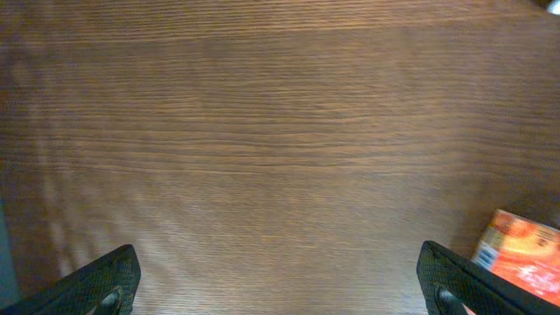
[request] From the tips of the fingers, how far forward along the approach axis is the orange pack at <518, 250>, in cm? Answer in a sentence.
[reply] Only counting the approach direction, the orange pack at <518, 250> is forward of the fingertip plane by 7.0 cm.
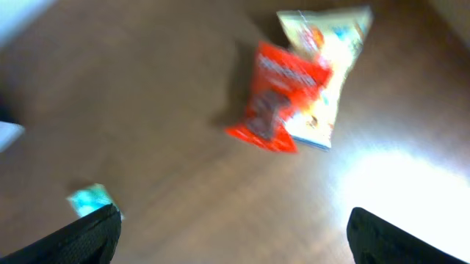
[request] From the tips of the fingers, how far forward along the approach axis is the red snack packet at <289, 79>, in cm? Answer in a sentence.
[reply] Only counting the approach direction, the red snack packet at <289, 79> is forward of the fingertip plane by 27.0 cm.
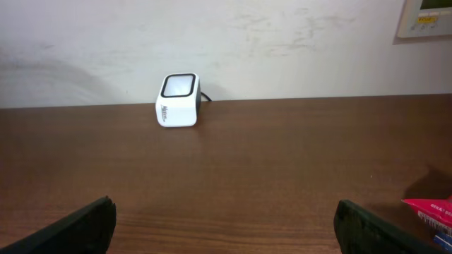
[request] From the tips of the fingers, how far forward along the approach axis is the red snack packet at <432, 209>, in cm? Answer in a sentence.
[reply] Only counting the approach direction, the red snack packet at <432, 209> is forward of the fingertip plane by 10.1 cm.
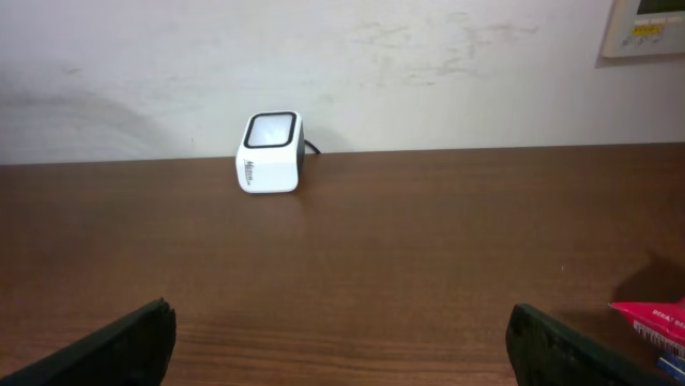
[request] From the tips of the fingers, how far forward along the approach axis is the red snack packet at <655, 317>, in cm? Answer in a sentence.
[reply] Only counting the approach direction, the red snack packet at <655, 317> is forward of the fingertip plane by 10.1 cm.
